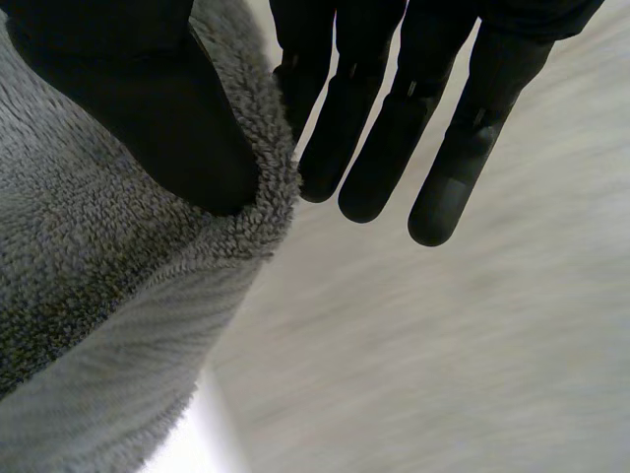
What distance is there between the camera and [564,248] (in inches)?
18.29

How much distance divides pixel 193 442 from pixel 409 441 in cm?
26.2

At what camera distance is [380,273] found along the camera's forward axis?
503mm

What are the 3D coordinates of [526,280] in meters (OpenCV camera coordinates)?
(0.258, 0.057, 0.464)

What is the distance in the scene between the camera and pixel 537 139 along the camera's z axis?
1.665 ft

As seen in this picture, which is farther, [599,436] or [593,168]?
[593,168]

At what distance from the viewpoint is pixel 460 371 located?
45.2cm

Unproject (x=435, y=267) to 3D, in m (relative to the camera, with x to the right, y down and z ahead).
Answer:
(0.157, 0.043, 0.490)

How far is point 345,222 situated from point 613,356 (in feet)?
1.123

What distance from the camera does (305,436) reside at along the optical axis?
1.534ft

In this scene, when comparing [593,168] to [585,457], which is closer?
[585,457]

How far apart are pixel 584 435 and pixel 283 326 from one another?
35.4 cm

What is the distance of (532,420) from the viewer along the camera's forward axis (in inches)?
16.66

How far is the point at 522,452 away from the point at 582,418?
74mm

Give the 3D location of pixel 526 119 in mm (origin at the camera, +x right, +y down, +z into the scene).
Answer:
(289, -153, 518)

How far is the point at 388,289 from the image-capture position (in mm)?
495

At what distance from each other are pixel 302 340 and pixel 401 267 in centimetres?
15.8

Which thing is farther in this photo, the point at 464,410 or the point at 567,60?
the point at 567,60

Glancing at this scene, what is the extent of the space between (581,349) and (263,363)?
0.375 m

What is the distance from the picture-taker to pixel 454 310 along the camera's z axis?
1.547ft

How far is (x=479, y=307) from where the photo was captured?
466mm
